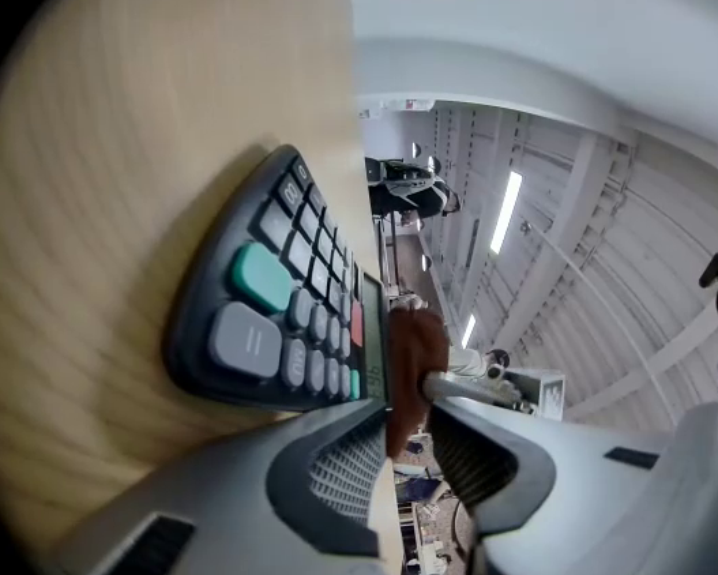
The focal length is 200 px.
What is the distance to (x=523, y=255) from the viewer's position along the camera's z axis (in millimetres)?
2538

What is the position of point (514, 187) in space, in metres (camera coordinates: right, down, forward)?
(1.768, -1.238, 1.848)

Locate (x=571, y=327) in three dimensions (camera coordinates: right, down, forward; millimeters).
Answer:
(2554, 479, 1634)

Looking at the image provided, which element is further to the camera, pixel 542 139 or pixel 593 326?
pixel 542 139

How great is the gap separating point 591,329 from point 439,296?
3566 mm

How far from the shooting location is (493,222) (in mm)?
3179

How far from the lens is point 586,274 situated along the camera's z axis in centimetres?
137.5

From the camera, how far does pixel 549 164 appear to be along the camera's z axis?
5.414 ft

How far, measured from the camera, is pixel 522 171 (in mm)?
2217

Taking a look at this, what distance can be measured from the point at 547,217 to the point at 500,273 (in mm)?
1575

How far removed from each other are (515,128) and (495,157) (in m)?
0.577

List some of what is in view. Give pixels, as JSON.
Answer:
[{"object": "calculator", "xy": [273, 303]}, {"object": "cloth", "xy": [417, 357]}]

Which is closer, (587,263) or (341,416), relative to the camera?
(341,416)

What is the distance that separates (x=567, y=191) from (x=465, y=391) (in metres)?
2.387

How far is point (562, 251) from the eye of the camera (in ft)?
5.119

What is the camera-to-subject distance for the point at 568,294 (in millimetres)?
1681

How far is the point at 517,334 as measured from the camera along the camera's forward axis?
275.7 cm

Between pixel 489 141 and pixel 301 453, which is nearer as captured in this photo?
pixel 301 453
